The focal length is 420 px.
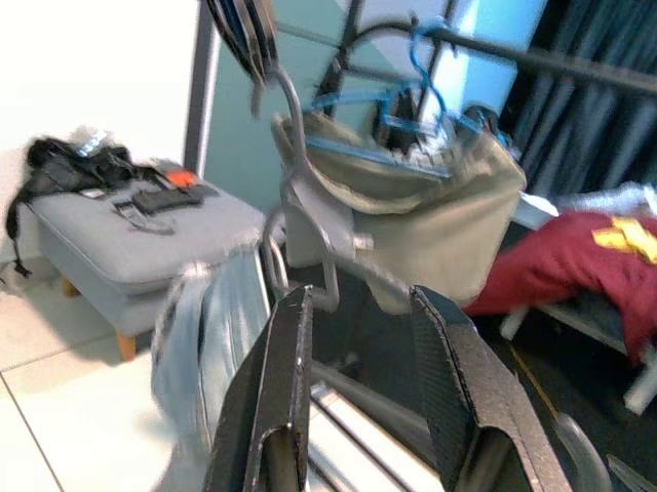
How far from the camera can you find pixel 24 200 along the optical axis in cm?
111.1

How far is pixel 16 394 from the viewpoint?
928 millimetres

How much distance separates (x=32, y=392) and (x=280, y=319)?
1.120 meters

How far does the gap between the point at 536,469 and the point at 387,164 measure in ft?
1.538

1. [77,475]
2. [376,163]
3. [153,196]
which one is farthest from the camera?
[153,196]

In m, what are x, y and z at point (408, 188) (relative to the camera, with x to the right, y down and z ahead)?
(0.101, -0.067, 0.524)

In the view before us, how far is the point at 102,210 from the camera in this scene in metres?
1.055

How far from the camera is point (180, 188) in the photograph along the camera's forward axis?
49.52 inches

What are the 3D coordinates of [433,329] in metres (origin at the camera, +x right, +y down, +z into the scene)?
(0.023, 0.019, 0.090)

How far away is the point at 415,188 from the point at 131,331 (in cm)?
76.6

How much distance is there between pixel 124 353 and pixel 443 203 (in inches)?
34.81

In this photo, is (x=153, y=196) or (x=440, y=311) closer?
(x=440, y=311)

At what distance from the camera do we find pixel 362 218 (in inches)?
21.27

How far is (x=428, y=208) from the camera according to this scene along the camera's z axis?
1.733 ft

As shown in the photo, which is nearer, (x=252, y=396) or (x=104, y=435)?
(x=252, y=396)

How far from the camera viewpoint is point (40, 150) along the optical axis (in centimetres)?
115.6

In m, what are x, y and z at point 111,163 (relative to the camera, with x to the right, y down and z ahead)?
(-0.634, -0.228, 1.217)

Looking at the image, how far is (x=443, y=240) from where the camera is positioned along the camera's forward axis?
1.733 feet

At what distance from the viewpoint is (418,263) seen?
0.535 meters

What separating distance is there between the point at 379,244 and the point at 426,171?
0.109 m

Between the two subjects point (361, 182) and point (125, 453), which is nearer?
point (361, 182)

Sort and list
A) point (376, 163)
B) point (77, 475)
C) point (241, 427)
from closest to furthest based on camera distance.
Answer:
point (241, 427) → point (376, 163) → point (77, 475)

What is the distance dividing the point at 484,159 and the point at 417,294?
1.486ft
